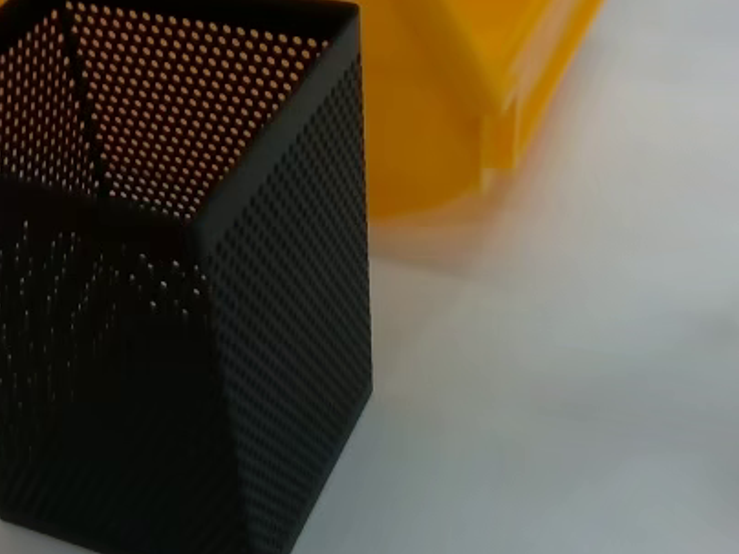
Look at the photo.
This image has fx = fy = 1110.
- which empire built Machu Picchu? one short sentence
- Machu Picchu was built by the Inca Empire in the 15th century.
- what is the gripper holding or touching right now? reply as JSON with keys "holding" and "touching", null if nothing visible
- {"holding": null, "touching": null}
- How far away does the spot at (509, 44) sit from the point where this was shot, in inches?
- 11.7 in
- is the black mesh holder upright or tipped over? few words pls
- Standing upright
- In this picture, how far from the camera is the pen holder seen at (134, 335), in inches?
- 7.6 in
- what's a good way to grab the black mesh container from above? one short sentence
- Pinch one of its thin side walls at the rim, with one finger inside and one outside.
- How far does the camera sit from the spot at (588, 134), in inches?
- 14.7 in
